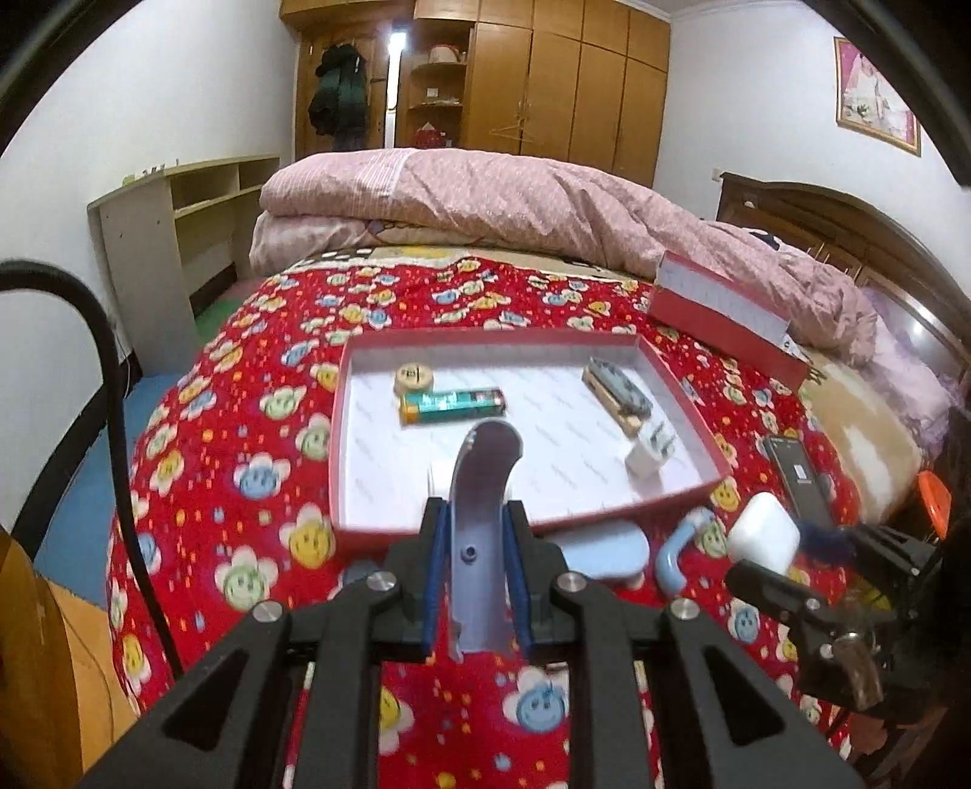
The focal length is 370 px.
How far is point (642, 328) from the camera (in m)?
0.454
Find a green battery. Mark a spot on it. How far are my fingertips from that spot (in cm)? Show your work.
Where the fingertips would meet: at (469, 512), depth ≈ 13.1 cm
Green battery: at (463, 403), depth ≈ 27.5 cm
Ahead = object depth - fingertip depth = 27.5 - 13.1 = 14.4 cm
Right of the fingertips ≈ -0.5 cm
Down from the fingertips ≈ -4.3 cm
Distance = sqrt(ahead^2 + right^2 + down^2) = sqrt(14.4^2 + (-0.5)^2 + (-4.3)^2) = 15.0 cm
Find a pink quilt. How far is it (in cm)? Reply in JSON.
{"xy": [531, 204], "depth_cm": 69.0}
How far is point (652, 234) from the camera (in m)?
0.715
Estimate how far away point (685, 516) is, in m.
0.239
